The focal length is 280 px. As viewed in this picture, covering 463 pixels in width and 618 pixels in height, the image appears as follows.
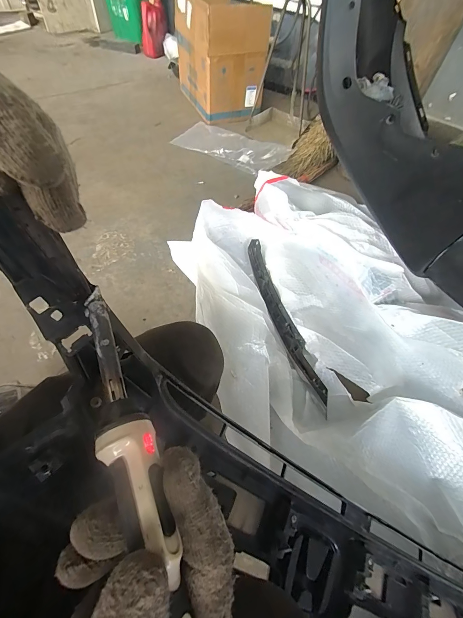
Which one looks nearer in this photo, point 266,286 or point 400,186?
point 400,186

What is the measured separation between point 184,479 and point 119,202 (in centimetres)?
123.1

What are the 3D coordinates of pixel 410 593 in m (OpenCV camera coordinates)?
(0.314, 0.499, 0.494)

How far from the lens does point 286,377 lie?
75.9 centimetres

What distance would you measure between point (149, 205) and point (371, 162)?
2.839ft

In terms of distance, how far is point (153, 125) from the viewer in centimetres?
158.1

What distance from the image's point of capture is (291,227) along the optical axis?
38.09 inches

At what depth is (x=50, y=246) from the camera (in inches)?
6.95

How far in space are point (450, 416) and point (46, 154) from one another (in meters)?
0.861

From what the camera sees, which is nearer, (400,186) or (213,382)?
(213,382)

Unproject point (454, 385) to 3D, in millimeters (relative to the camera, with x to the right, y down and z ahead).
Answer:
(572, 195, 721)

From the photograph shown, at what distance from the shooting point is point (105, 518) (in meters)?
0.140

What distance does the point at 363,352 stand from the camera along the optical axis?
79.6cm

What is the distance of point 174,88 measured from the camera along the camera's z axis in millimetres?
1858

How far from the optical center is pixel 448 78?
1.795 m

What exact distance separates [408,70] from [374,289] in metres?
0.623

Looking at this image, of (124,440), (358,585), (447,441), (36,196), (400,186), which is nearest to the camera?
(36,196)

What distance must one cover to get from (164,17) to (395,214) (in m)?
2.482

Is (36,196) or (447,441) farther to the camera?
(447,441)

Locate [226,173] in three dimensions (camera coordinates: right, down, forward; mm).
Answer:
(-25, -640, 1331)

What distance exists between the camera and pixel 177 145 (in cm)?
144.4

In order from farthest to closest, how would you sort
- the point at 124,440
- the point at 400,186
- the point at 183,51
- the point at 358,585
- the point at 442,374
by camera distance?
1. the point at 183,51
2. the point at 442,374
3. the point at 400,186
4. the point at 358,585
5. the point at 124,440

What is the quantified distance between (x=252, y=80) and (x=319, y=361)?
61.42 inches
